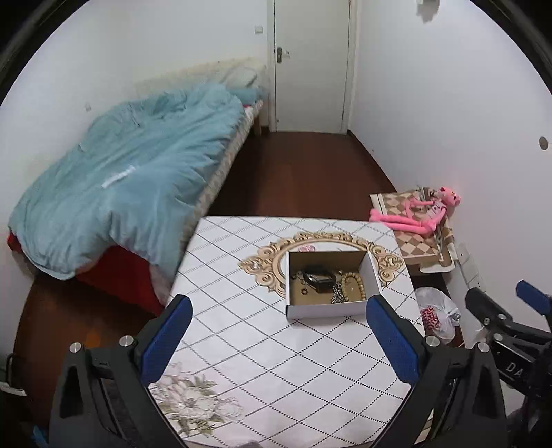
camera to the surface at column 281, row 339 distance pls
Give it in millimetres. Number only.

367

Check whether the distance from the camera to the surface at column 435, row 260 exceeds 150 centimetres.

No

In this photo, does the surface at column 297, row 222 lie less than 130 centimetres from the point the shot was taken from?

Yes

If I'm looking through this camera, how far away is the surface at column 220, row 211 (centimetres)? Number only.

131.0

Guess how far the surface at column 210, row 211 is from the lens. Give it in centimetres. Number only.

130.8

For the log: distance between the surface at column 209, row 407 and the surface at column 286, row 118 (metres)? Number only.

2.552

